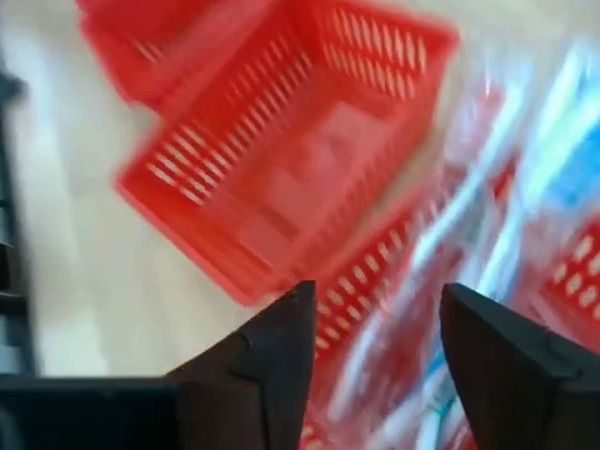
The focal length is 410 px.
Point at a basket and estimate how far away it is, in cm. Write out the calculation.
Location: (261, 170)
Edge pixels: (231, 61), (376, 195)
Size in pixels = sqrt((376 - 231)**2 + (195 - 61)**2) = 197 px
Actual size ~ 11.3 cm
Distance = focal length * actual size / size in pixels = 410 * 11.3 / 197 = 23.5 cm
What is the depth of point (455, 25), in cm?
25.7
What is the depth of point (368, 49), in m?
0.227
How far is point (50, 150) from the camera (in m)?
0.317
